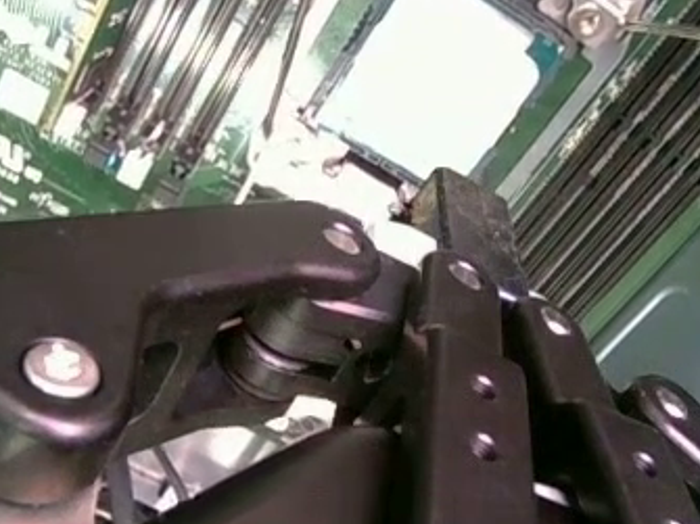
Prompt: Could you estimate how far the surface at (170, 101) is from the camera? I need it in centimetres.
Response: Its depth is about 23.3 cm.

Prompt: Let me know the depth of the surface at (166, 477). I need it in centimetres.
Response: I'd say 33.1 cm.

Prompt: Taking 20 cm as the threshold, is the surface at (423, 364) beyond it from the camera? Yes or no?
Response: No

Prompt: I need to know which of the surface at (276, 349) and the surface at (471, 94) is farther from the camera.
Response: The surface at (471, 94), by depth.

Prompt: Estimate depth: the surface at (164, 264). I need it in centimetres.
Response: The depth is 9.5 cm.

